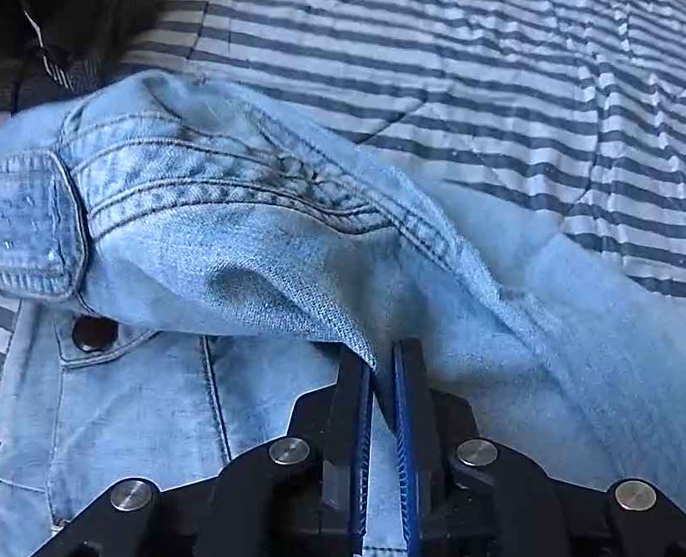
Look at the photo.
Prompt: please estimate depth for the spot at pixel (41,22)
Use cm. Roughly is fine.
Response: 26

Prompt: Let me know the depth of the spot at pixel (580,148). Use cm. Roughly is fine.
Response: 34

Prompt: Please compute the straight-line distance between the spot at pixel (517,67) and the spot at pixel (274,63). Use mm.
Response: 190

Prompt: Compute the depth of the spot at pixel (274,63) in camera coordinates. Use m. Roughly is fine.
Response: 0.35

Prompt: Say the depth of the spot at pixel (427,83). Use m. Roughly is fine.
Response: 0.35

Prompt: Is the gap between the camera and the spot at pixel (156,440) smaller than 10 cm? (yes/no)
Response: No.

